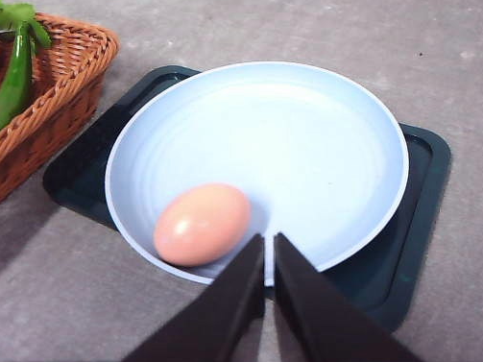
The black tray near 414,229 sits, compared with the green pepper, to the right in the photo.
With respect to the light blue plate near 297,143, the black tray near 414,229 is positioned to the right in the frame.
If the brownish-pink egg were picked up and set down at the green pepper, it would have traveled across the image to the left.
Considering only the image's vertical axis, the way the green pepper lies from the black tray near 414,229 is up.
